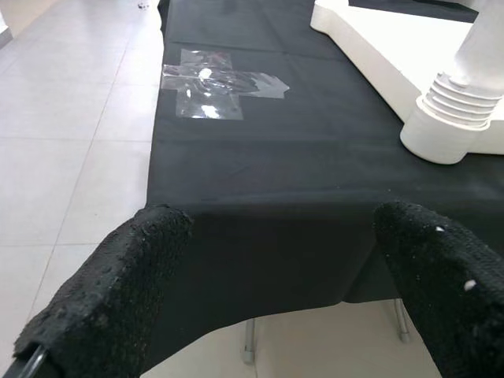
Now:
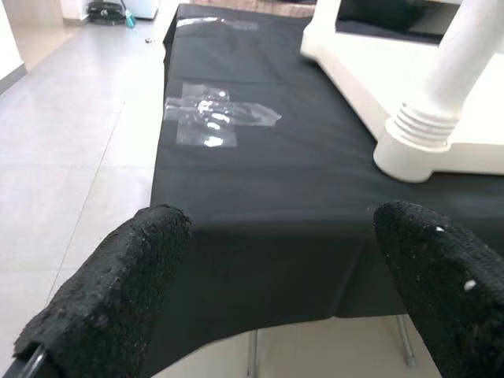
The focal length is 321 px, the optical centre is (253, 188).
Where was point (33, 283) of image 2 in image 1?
[28, 259]
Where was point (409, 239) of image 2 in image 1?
on the gripper
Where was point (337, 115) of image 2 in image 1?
[350, 87]
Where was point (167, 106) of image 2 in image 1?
[164, 74]
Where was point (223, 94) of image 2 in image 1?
[225, 61]
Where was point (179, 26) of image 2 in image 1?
out of view
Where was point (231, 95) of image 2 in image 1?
[234, 63]
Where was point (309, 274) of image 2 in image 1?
[322, 262]
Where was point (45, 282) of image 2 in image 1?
[40, 258]
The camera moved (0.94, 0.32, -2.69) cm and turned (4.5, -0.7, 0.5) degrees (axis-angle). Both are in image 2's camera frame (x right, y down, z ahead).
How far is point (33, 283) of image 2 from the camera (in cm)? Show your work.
Same point in image 1: (28, 259)
Lens distortion: small
Without the rotation = (28, 259) rotated by (-4.5, 0.7, -0.5) degrees = (30, 287)
Shift in y = 287 - 283 = 4 px, too small to triangulate
Depth ~ 93.3 cm
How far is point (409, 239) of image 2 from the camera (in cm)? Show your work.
Same point in image 1: it moves with the camera, so can't triangulate
Depth ~ 8.2 cm
